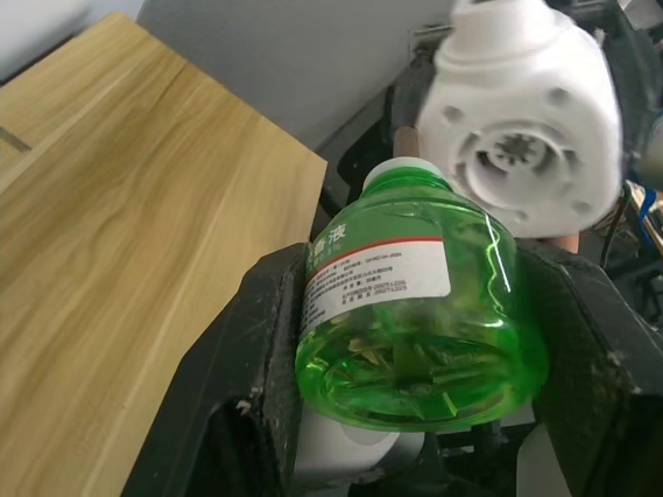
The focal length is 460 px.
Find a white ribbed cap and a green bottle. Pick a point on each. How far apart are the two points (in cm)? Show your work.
White ribbed cap: at (402, 161), depth ≈ 10.4 cm
Green bottle: at (421, 340), depth ≈ 6.7 cm
Gap across the image ≈ 3.0 cm
Depth gap = 10.4 - 6.7 = 3.7 cm
Distance = √(gap across the image² + depth gap²) = √(3.0² + 3.7²) = 4.8 cm
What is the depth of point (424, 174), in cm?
10.2
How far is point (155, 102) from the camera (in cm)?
48.1
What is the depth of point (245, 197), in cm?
48.7
